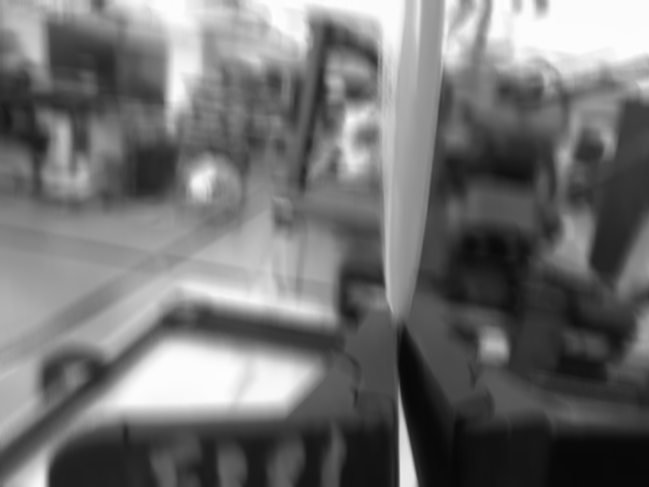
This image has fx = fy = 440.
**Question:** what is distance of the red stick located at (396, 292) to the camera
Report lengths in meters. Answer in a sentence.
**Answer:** Along the camera's viewing axis, the red stick located at (396, 292) is 0.09m out.

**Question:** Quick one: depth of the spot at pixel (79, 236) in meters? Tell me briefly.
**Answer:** The depth at the spot at pixel (79, 236) is 3.32m.

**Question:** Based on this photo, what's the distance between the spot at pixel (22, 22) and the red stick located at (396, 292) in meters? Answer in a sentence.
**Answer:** A string stretched from the spot at pixel (22, 22) to the red stick located at (396, 292) would measure 4.83m.

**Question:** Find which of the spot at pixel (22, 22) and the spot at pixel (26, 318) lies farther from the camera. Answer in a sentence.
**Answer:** Of the two, the spot at pixel (22, 22) and the spot at pixel (26, 318), the farther is the spot at pixel (22, 22).

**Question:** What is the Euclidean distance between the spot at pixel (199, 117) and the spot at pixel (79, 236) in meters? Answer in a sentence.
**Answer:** Going straight from the spot at pixel (199, 117) to the spot at pixel (79, 236) covers 1.61m.

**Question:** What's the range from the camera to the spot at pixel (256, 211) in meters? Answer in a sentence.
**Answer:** Along the camera's viewing axis, the spot at pixel (256, 211) is 4.65m out.

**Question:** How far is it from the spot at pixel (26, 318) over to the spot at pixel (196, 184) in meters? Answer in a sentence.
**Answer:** Between the spot at pixel (26, 318) and the spot at pixel (196, 184), the distance is 1.94m.

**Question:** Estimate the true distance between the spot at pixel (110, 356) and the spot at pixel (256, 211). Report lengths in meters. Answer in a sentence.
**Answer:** Measured point to point, the spot at pixel (110, 356) and the spot at pixel (256, 211) are 4.15m apart.

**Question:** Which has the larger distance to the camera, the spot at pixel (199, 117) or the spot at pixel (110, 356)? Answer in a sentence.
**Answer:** Comparing the spot at pixel (199, 117) with the spot at pixel (110, 356), the object at greater depth is the spot at pixel (199, 117).

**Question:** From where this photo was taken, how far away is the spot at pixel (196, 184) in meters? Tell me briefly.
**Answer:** The depth at the spot at pixel (196, 184) is 3.92m.

